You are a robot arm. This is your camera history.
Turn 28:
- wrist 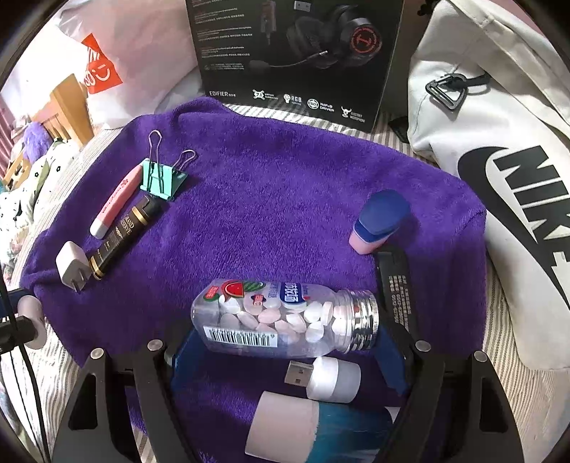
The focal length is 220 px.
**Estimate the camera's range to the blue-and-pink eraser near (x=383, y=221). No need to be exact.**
approximately 11 cm

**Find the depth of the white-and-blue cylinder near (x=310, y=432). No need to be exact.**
approximately 6 cm

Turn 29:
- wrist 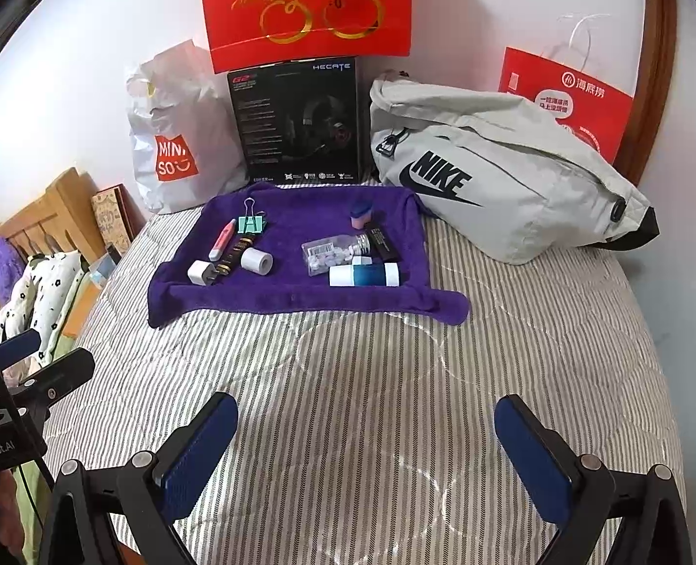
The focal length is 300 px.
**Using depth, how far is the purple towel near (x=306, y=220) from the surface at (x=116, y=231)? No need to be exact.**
approximately 71 cm

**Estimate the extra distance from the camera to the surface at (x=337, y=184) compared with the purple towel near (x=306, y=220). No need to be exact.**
approximately 8 cm

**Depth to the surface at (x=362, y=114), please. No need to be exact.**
approximately 45 cm

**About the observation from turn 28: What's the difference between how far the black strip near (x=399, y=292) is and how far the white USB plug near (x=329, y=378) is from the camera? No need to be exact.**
approximately 3 cm

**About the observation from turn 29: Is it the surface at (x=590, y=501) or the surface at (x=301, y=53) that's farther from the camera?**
the surface at (x=301, y=53)

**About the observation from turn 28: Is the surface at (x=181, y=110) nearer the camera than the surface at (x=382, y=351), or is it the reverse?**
the surface at (x=382, y=351)

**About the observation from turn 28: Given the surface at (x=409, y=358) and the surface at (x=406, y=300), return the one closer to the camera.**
the surface at (x=409, y=358)

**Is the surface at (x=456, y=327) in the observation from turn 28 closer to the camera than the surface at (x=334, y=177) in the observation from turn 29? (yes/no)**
yes

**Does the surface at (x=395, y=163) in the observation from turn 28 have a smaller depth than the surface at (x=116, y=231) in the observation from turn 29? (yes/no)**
yes

